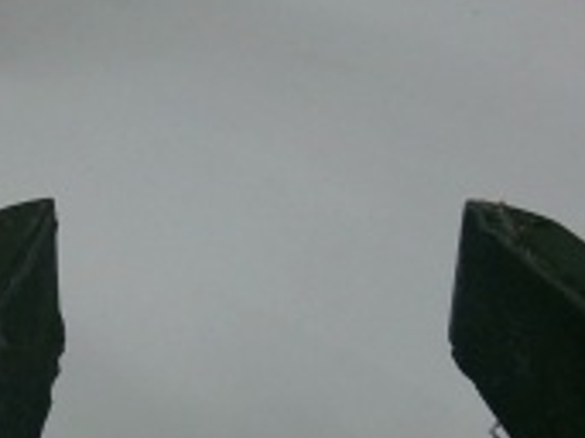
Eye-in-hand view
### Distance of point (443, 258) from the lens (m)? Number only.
0.236

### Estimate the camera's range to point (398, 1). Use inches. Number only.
13.6

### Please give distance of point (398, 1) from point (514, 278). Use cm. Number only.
27.7

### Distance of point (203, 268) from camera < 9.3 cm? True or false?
False

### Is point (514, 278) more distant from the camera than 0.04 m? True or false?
True

